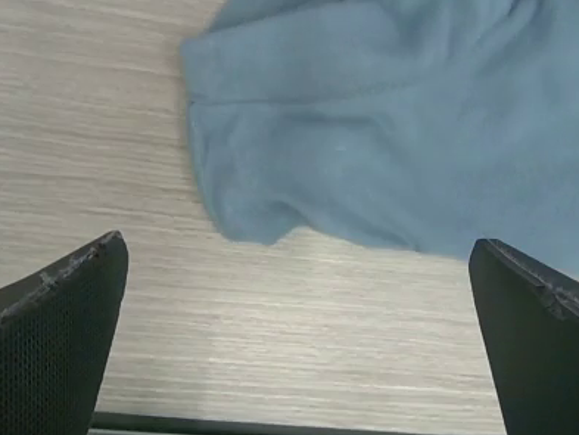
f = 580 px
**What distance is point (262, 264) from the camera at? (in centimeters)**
about 35.1 centimeters

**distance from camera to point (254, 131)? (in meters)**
about 0.339 meters

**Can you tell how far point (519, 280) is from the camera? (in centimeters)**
about 11.5 centimeters

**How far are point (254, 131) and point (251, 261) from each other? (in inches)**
about 3.0 inches

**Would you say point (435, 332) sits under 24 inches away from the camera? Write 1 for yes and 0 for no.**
1

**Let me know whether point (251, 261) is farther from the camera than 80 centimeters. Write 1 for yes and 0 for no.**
0

